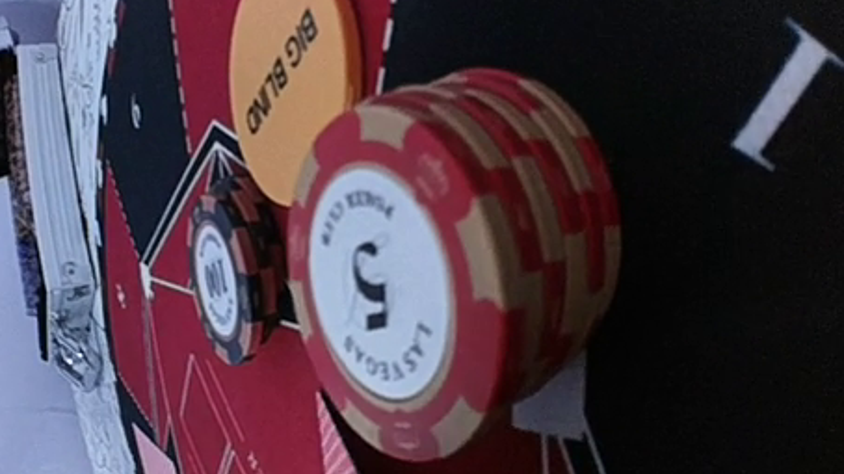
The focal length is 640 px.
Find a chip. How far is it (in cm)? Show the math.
Position in the image: (402, 240)
Opposite edges: (379, 101), (431, 458)
Span in pixels = √((431 - 379)² + (458 - 101)²) = 361 px
True span ≈ 3.8 cm
Depth = focal length × true span / span in pixels = 640 × 3.8 / 361 = 6.7 cm
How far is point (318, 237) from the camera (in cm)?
7.7
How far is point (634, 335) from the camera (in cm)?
6.4
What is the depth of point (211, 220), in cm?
13.9
